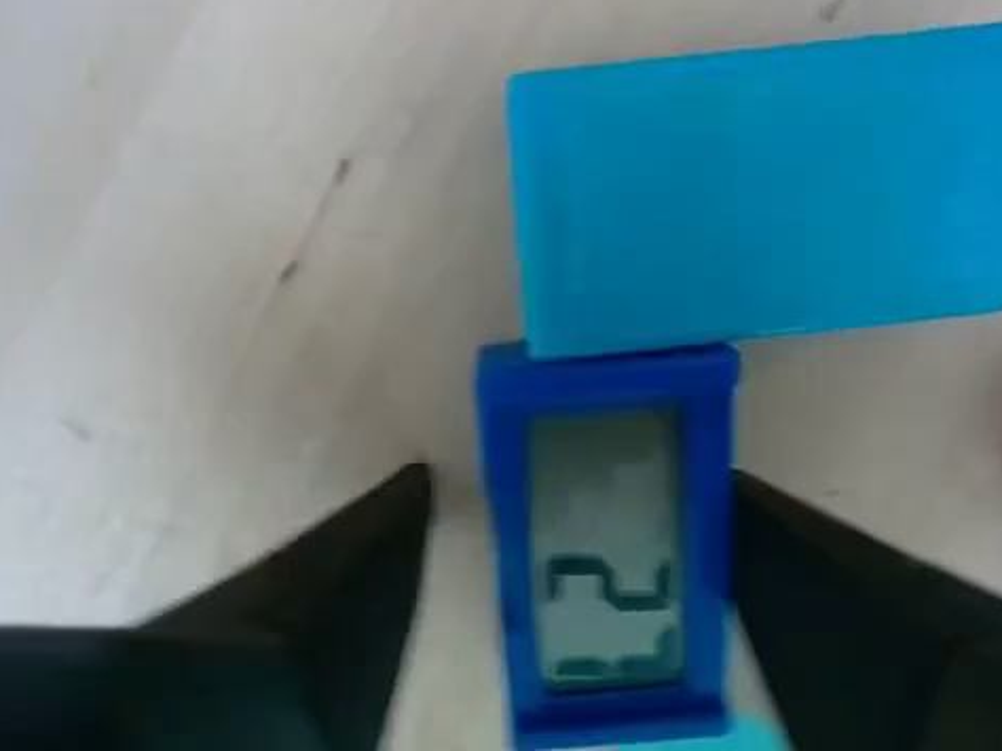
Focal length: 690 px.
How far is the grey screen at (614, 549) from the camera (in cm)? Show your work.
Actual span ≈ 1.8 cm
Opposite edges: (533, 552), (678, 548)
Span in pixels = √((678 - 533)² + (552 - 548)²) = 145 px
Depth = focal length · actual span / span in pixels = 690 · 1.8 / 145 = 8.6 cm
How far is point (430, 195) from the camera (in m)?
0.08
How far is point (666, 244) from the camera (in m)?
0.06
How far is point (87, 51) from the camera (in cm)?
7.3
